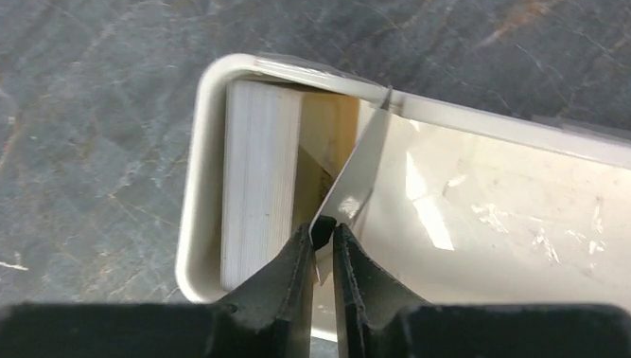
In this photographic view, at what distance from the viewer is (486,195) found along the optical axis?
0.191 meters

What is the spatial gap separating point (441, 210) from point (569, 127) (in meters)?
0.071

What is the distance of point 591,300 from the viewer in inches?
7.75

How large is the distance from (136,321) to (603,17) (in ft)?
0.713

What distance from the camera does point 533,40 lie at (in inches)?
7.15

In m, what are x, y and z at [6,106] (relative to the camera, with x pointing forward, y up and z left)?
(0.222, 0.039, 0.165)

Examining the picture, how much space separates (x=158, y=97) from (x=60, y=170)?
0.237 ft

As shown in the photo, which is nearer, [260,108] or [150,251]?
[260,108]

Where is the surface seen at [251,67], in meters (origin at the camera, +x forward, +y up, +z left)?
(0.142, 0.038, 0.022)

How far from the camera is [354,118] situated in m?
0.186

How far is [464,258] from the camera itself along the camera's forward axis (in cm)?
20.1

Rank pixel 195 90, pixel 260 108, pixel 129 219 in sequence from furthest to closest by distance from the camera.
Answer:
1. pixel 129 219
2. pixel 195 90
3. pixel 260 108

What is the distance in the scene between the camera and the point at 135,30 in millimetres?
204

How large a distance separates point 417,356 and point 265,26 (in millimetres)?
187

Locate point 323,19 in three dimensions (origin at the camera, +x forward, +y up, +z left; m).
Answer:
(0.192, 0.074, -0.004)

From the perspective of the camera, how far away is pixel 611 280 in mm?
193

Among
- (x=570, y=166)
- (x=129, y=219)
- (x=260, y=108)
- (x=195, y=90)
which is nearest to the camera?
(x=260, y=108)

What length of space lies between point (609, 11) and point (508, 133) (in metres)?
0.091

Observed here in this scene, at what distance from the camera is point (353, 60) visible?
0.194m

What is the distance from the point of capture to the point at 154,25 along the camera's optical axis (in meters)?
0.202

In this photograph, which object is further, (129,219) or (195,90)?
(129,219)

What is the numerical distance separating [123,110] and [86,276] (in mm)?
100

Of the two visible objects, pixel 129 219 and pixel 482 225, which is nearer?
pixel 482 225
